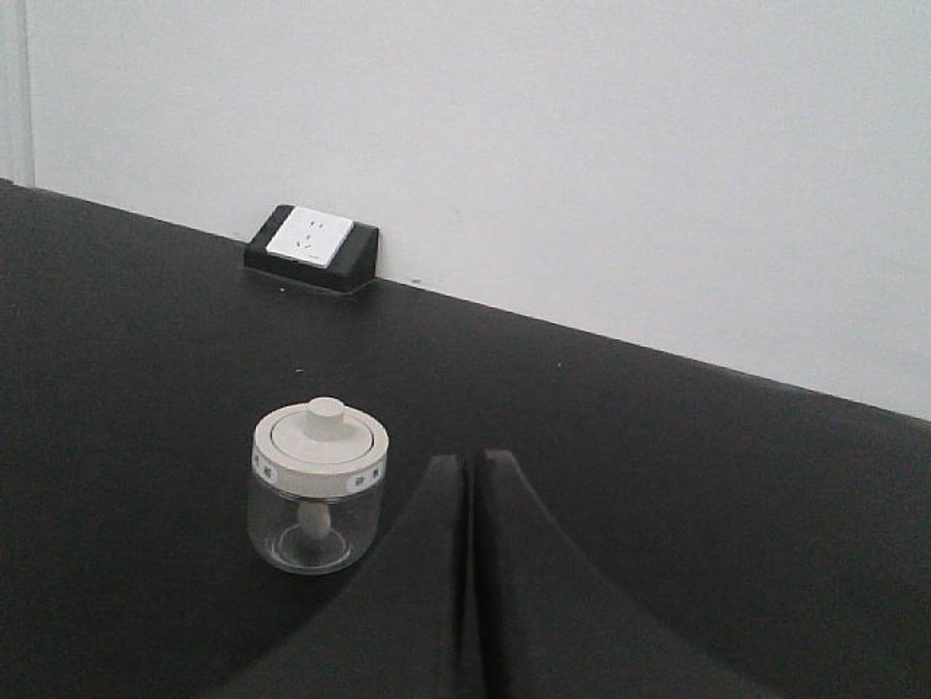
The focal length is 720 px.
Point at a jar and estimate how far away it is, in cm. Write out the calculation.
Position in the image: (317, 488)
Endpoints: (309, 575), (324, 398)
Size in the image = sqrt((324 - 309)^2 + (575 - 398)^2) = 178 px
Actual size: about 10.6 cm
Distance from the camera = focal length * actual size / size in the image = 720 * 10.6 / 178 = 42.9 cm
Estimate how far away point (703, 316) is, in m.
0.862
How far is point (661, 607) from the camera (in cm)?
46.9
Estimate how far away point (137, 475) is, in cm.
51.1
